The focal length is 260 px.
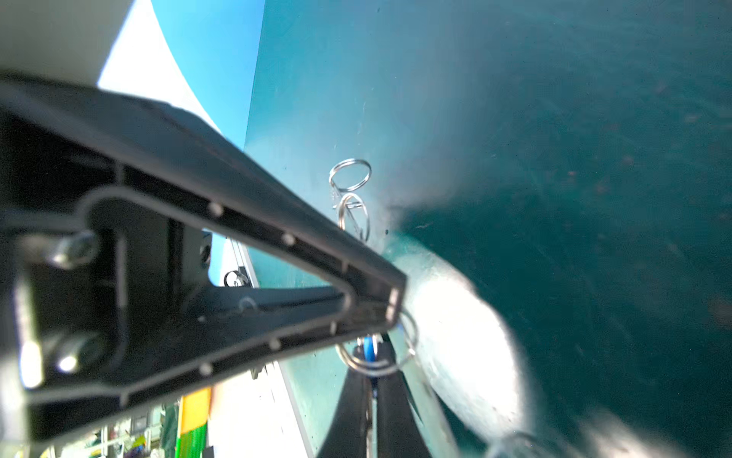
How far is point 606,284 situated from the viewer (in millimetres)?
92

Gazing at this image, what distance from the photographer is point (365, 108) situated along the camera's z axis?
21.7 cm

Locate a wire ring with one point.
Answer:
[376,366]

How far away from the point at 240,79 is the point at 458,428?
2.148ft

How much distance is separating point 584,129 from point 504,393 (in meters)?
0.111

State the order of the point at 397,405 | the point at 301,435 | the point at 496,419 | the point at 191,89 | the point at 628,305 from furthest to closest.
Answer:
the point at 191,89
the point at 301,435
the point at 496,419
the point at 628,305
the point at 397,405

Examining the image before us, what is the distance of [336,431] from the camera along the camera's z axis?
2.35 inches

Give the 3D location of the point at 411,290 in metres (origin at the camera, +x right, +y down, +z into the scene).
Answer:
(0.028, 0.049, 0.165)

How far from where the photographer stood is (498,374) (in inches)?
4.70

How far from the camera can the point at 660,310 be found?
8.2 centimetres

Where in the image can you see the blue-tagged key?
(369, 344)

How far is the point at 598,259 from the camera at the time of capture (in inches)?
3.72

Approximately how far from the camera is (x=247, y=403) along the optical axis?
440mm

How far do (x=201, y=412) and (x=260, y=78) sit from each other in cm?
80.5

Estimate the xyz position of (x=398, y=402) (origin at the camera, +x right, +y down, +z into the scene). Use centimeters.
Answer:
(0.8, 4.7, 6.7)

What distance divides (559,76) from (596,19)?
2.0 cm

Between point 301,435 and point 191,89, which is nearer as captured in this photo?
point 301,435

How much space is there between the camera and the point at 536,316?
0.109m

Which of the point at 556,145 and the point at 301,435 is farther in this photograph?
the point at 301,435
